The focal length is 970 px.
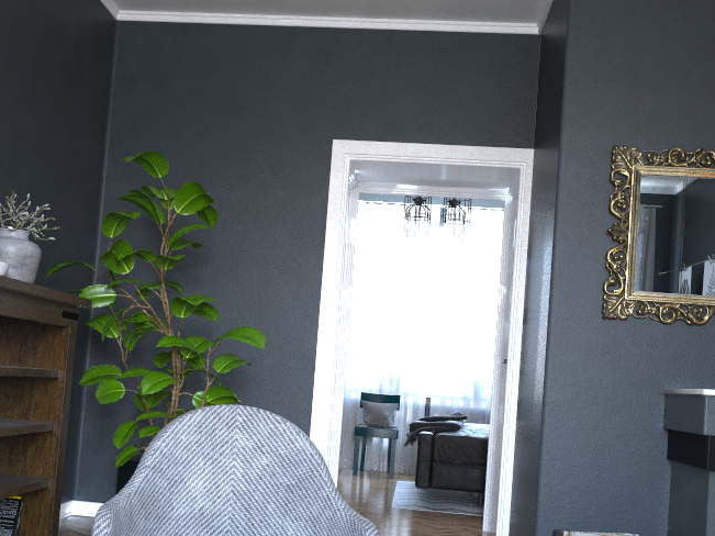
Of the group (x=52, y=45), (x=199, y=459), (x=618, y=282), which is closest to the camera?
(x=199, y=459)

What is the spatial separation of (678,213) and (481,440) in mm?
3291

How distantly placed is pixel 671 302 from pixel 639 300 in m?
0.13

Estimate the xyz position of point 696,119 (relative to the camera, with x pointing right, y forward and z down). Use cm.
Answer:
(149, 444, -65)

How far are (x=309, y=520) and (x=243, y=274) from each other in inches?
133

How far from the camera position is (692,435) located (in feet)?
12.8

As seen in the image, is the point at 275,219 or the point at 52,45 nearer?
the point at 52,45

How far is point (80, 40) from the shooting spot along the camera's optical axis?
17.4ft

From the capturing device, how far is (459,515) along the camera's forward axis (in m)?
6.95

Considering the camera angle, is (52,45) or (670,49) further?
(52,45)

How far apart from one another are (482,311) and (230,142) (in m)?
4.90

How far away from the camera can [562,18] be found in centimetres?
472

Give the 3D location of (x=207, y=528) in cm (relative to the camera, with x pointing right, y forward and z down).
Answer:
(-37, 237, 65)

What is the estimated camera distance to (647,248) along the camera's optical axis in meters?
4.37

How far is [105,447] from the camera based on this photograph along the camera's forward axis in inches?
219

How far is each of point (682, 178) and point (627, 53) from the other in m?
0.62

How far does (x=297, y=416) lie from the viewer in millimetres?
5518

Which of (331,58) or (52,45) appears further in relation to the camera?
(331,58)

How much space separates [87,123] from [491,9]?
234 cm

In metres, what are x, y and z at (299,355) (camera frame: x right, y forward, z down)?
(-0.33, 5.56, 0.50)

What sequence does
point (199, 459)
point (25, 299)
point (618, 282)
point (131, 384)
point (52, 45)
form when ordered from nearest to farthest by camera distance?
point (199, 459) < point (25, 299) < point (618, 282) < point (52, 45) < point (131, 384)

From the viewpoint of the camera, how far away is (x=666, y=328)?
4339mm

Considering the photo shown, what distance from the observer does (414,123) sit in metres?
5.69
